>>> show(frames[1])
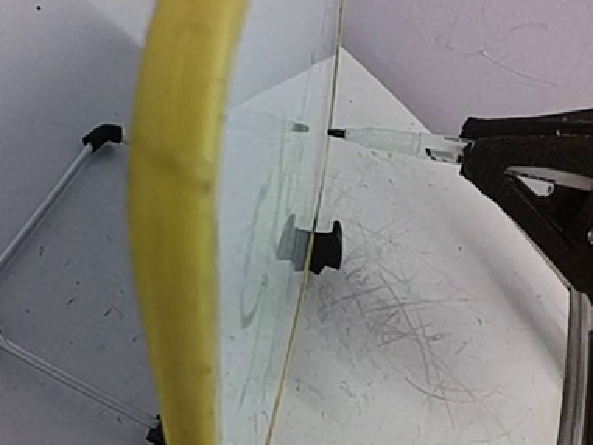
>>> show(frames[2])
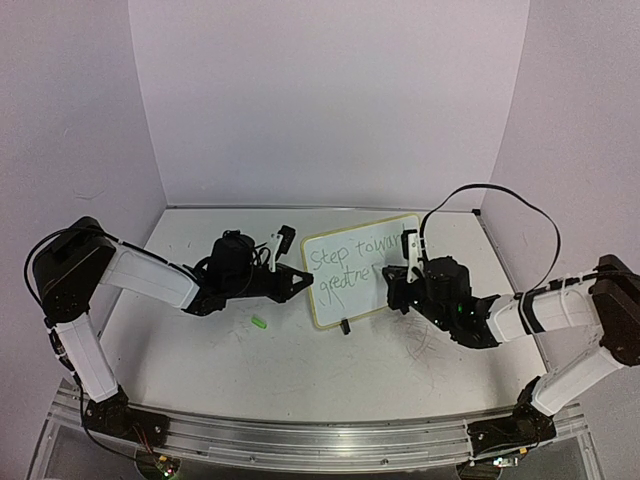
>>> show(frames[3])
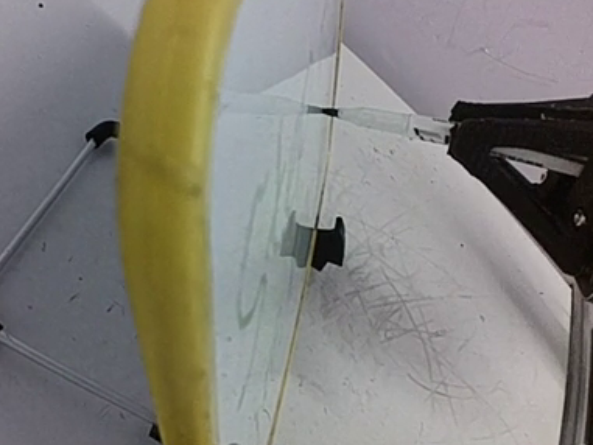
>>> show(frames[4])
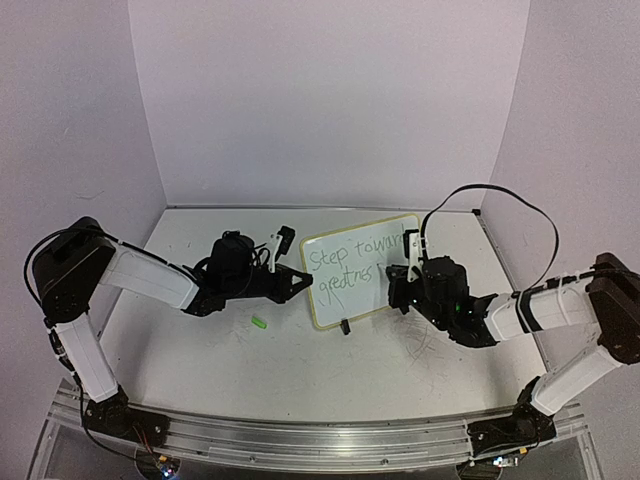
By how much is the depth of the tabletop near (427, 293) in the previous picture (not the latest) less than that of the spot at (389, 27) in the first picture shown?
219 mm
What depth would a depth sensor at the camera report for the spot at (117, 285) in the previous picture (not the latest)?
251 mm
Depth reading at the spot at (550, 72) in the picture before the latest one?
566 mm
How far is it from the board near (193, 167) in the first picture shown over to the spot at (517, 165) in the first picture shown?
185 mm
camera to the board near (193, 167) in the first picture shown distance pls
38 mm
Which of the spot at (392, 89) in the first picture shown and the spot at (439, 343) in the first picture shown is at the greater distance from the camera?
the spot at (392, 89) in the first picture shown
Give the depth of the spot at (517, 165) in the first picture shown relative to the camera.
196 mm
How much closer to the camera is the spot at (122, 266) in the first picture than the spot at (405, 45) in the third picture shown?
371 mm
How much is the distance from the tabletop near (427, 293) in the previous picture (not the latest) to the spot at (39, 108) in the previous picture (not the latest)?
311 mm
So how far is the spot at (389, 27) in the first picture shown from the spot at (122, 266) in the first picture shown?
500 mm
